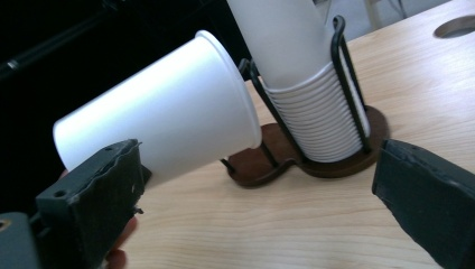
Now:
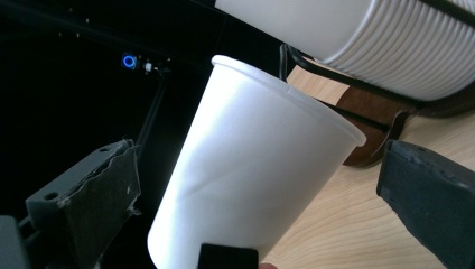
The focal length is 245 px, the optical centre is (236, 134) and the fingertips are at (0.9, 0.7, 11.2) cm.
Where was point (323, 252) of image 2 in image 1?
[174, 241]
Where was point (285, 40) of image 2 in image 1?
[252, 54]
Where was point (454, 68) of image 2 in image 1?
[335, 146]
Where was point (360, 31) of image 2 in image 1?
[302, 85]
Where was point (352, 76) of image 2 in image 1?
[279, 113]
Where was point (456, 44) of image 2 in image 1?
[344, 132]
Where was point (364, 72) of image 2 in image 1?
[288, 114]
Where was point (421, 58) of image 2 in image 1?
[323, 128]
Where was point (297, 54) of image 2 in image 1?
[254, 71]
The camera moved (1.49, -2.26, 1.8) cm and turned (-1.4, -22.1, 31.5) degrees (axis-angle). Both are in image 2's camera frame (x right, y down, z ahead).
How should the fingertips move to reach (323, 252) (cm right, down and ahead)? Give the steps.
In image 1: (174, 241)
Lens distortion: small
Corrected for the turn = (174, 241) rotated by (1.4, 22.1, -31.5) degrees = (330, 227)
Disparity in y = 227 − 252 = -25 px
Pixels from centre = 227 − 134 = 93 px
Depth = (focal length × move down − pixels from centre × move ahead) ÷ disparity = (245 × (-2.26) − 93 × 1.8) ÷ (-25) = (-553.7 − 167.4) ÷ (-25) = -721.1 ÷ (-25) = 28.8 cm
Right of the camera ≈ 10.3 cm
Down from the camera ≈ 14.1 cm
From the fingertips = (right, down, depth) − fingertips = (10.3, 14.1, 28.8) − (0.9, 0.7, 11.2) = (9.4, 13.4, 17.6) cm
Between the fingers? no
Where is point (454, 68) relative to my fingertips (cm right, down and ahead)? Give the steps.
In image 1: (335, 146)
Lens distortion: small
Corrected for the turn = (335, 146) rotated by (1.4, 22.1, -31.5) degrees = (454, 44)
Disparity in y = 44 − 68 = -24 px
Pixels from centre = 44 − 134 = -90 px
Depth = (focal length × move down − pixels from centre × move ahead) ÷ disparity = (245 × (-2.26) − (-90) × 1.8) ÷ (-24) = (-553.7 − (-162)) ÷ (-24) = -391.7 ÷ (-24) = 16.3 cm
Right of the camera ≈ 14.7 cm
Down from the camera ≈ -4.4 cm
From the fingertips = (right, down, depth) − fingertips = (14.7, -4.4, 16.3) − (0.9, 0.7, 11.2) = (13.8, -5.1, 5.1) cm
Between the fingers? no
